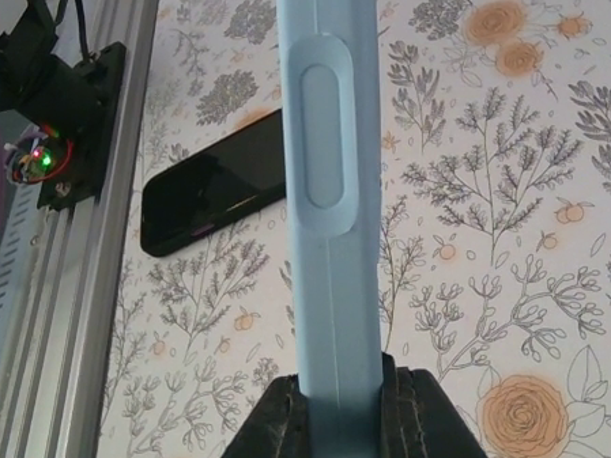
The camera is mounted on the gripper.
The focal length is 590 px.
Which lateral side of the black phone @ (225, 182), as seen in the photo, are the fingertips on?
right
Moving forward 190 mm, would the gripper's fingertips go farther than the black phone?
no
